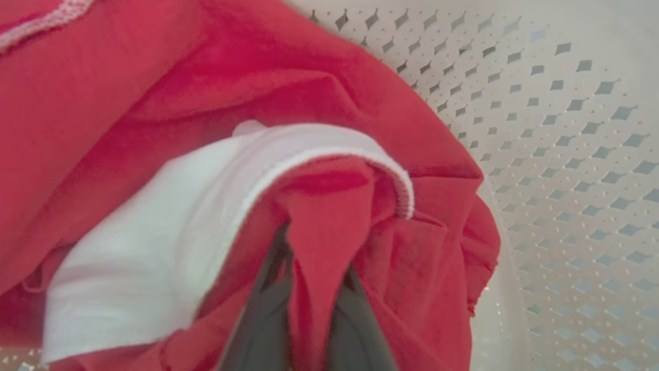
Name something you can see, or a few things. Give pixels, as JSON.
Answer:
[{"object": "perforated basket wall", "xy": [591, 171]}]

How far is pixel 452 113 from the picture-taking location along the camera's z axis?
205 millimetres

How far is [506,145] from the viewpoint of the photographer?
0.650ft

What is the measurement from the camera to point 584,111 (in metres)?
0.163

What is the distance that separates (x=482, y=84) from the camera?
188 millimetres
